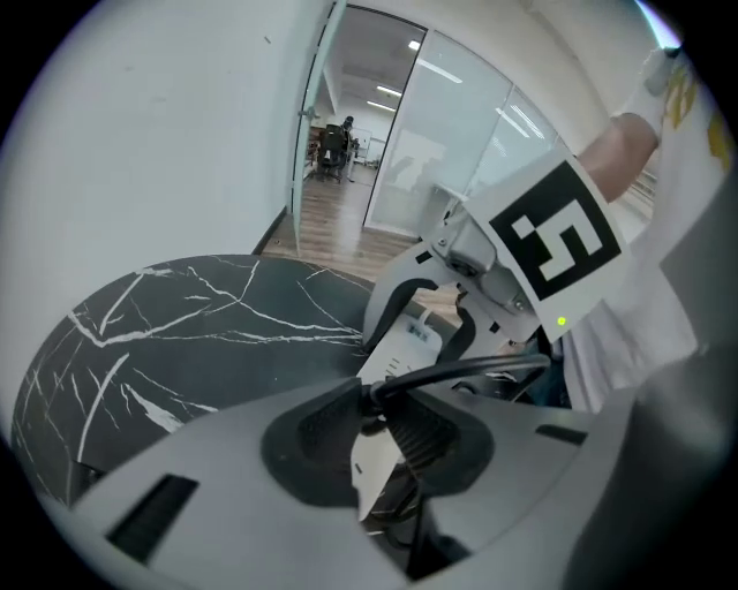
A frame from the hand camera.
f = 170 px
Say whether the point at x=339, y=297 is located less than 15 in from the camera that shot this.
yes
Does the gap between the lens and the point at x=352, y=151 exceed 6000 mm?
no
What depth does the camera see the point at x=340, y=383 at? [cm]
10.2 cm
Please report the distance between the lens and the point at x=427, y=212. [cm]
186.4 cm
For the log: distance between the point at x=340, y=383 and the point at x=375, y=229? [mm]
2070 mm
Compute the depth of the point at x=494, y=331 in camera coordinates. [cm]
10.9 cm
